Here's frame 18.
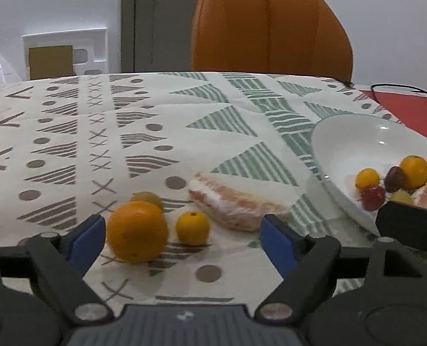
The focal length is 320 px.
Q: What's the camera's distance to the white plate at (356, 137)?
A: 0.336 m
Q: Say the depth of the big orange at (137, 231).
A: 0.183 m
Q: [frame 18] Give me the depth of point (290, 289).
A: 0.073 m
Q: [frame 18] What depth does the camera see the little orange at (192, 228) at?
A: 0.216 m
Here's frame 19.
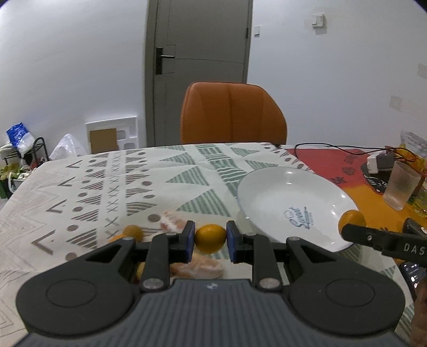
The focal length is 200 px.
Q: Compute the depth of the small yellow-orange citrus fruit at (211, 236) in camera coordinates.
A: 0.129 m
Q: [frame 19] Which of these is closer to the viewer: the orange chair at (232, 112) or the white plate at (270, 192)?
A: The white plate
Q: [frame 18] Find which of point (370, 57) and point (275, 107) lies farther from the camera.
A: Point (370, 57)
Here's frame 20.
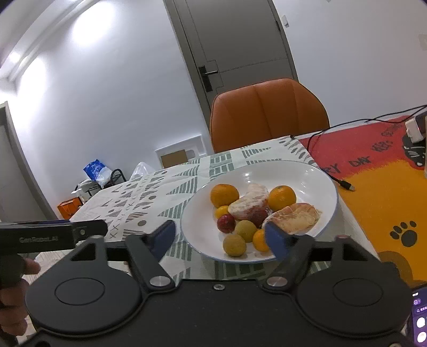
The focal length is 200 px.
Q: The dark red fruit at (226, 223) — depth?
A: 0.251 m
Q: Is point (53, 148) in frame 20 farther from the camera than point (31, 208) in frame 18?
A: Yes
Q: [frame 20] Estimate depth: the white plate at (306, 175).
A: 0.271 m
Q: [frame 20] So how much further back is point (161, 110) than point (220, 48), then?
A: 0.240 m
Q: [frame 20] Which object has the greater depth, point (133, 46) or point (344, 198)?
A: Point (133, 46)
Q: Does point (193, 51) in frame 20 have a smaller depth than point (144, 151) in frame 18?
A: No
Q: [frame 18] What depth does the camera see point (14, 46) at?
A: 1.316 m
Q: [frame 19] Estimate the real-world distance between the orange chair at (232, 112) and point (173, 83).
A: 0.932 m
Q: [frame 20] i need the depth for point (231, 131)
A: 0.726 m
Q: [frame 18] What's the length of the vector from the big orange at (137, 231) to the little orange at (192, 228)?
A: 0.045 m
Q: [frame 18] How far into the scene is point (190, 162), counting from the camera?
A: 0.294 m
